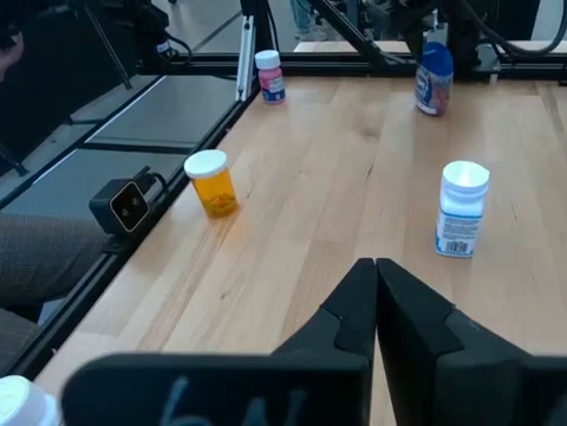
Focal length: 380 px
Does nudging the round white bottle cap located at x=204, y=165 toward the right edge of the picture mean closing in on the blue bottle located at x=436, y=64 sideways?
yes
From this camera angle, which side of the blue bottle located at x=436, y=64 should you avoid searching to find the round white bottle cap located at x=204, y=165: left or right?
right
